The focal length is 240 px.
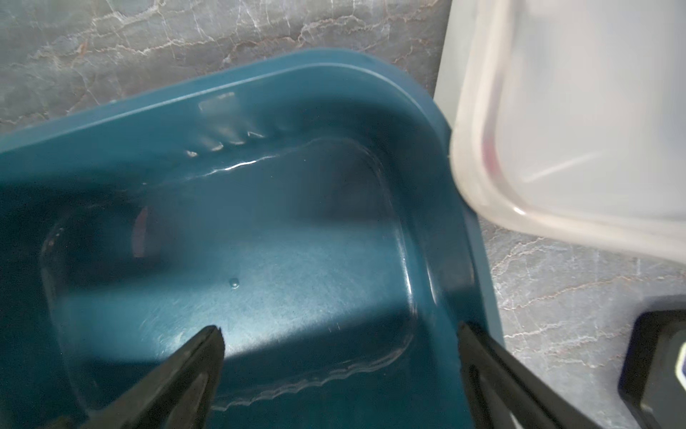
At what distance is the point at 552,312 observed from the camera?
150mm

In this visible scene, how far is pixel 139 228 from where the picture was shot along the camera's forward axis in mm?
153

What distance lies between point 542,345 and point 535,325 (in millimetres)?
13

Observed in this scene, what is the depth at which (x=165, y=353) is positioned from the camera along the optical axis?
15.6cm

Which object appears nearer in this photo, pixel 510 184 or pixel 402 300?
pixel 510 184

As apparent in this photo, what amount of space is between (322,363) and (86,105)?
8.59 inches

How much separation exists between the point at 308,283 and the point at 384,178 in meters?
0.077

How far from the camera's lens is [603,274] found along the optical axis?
148mm

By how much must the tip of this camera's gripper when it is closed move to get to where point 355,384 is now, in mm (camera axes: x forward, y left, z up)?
(55, -10, -52)

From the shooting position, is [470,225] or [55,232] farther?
[55,232]

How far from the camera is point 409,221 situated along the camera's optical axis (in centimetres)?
14.4

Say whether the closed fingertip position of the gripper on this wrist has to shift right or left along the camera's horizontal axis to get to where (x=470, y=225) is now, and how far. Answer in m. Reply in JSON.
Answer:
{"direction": "right", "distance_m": 0.047}

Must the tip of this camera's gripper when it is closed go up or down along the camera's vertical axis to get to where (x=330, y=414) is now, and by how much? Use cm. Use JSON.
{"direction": "down", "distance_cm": 6.4}

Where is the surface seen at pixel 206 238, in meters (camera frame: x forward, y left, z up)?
(0.152, 0.083, -0.018)

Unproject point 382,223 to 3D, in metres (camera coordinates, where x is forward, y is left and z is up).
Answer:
(0.147, -0.028, -0.009)

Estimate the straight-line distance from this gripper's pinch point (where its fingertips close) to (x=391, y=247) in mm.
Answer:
68

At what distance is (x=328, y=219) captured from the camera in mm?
149

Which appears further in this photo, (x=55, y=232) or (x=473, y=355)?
(x=55, y=232)

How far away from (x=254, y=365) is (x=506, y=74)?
0.615ft

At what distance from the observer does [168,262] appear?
15.3 cm

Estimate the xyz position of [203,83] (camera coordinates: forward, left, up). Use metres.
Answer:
(0.085, 0.048, 0.041)

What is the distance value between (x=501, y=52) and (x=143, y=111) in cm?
12.1

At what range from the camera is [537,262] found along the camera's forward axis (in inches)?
5.85

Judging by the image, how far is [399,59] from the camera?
0.478 feet

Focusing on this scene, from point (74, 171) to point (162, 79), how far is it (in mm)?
71
